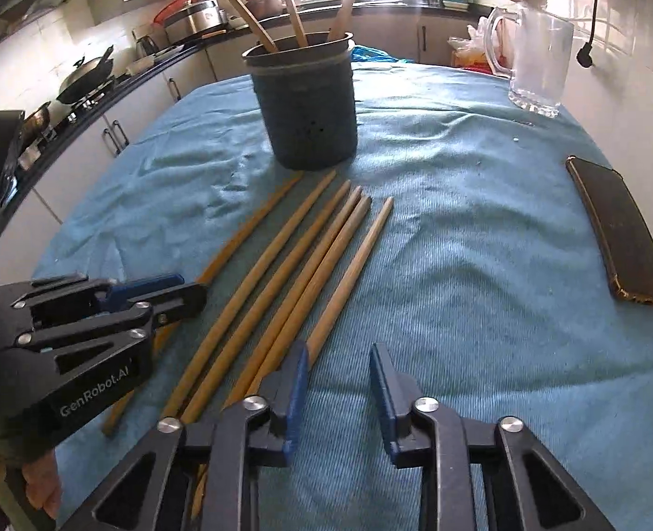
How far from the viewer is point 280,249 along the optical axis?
17.6cm

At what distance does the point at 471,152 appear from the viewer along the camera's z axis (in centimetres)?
21.2

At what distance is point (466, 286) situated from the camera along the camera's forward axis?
14.3 centimetres

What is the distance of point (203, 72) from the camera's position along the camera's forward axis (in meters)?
1.176

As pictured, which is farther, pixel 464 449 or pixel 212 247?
pixel 212 247

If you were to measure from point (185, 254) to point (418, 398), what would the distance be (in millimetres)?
180

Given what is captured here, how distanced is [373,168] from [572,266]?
16.6 centimetres

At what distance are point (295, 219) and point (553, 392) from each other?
186 mm

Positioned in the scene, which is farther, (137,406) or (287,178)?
(287,178)

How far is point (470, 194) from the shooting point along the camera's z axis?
7.18 inches

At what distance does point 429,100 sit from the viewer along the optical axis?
281 millimetres

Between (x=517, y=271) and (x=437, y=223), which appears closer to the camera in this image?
(x=517, y=271)

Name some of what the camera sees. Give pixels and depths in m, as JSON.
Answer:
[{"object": "blue towel", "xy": [481, 257], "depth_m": 0.152}, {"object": "dark cup", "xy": [307, 104], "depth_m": 0.174}]

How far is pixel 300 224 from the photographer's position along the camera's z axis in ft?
0.616

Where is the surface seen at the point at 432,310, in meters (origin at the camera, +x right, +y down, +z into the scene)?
(0.054, 0.023, 0.139)

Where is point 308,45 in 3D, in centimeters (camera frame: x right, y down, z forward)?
(-1.7, -18.1, 18.3)

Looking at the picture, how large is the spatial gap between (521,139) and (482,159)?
3.14 inches

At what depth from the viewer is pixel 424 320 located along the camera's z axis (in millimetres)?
136
